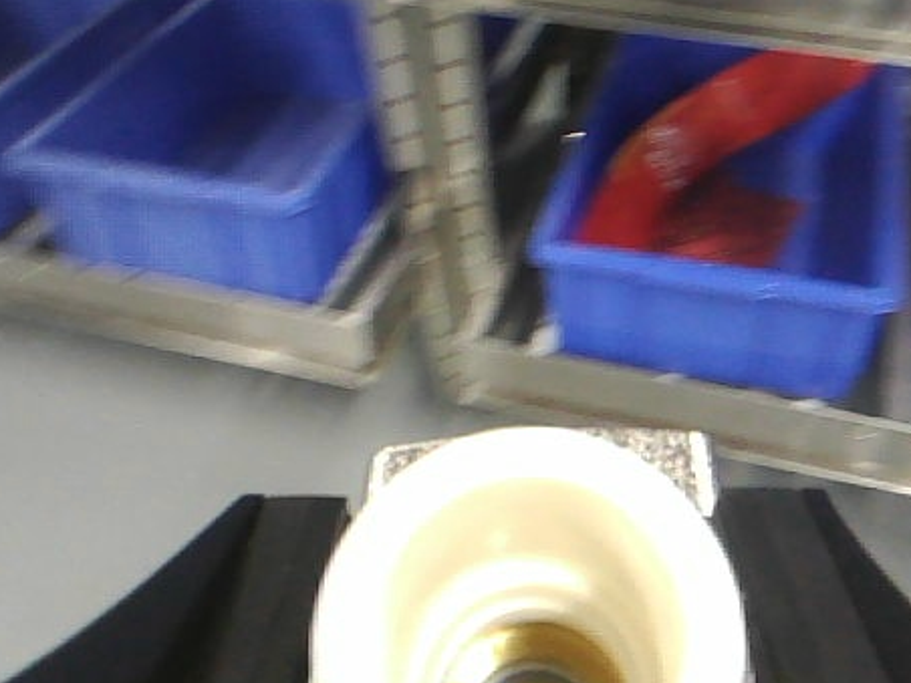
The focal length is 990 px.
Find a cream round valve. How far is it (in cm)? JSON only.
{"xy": [527, 633], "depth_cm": 11.6}
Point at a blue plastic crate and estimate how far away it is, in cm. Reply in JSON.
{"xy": [791, 327], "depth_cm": 99.3}
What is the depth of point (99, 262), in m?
1.233
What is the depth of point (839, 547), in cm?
10.6
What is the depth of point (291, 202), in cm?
106.1
